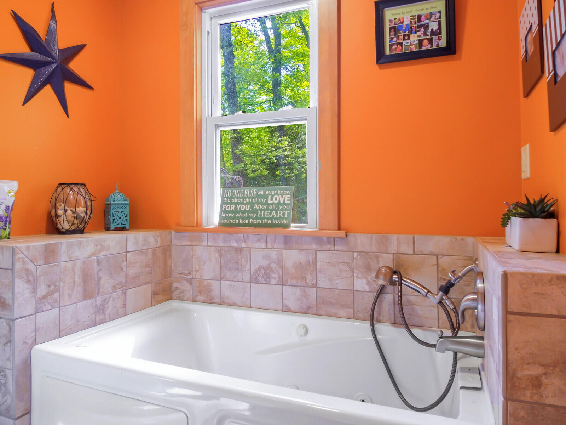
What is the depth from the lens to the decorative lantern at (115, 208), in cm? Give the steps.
Edge pixels: (116, 185), (116, 227)
Real size across the view ≈ 22.6 cm
Size in the image = 227 - 185 = 42 px
Focal length ≈ 360 px
Depth = focal length · real size / size in the image = 360 · 22.6 / 42 = 193.7 cm
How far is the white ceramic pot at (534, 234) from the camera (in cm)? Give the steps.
Edge pixels: (505, 233), (557, 235)
Real size across the view ≈ 13.9 cm
Size in the image = √((557 - 505)² + (235 - 233)²) = 52 px
Depth = focal length · real size / size in the image = 360 · 13.9 / 52 = 96.2 cm
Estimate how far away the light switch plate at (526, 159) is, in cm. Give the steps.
Edge pixels: (525, 144), (525, 178)
Real size across the view ≈ 12.2 cm
Size in the image = 178 - 144 = 34 px
Depth = focal length · real size / size in the image = 360 · 12.2 / 34 = 129.2 cm
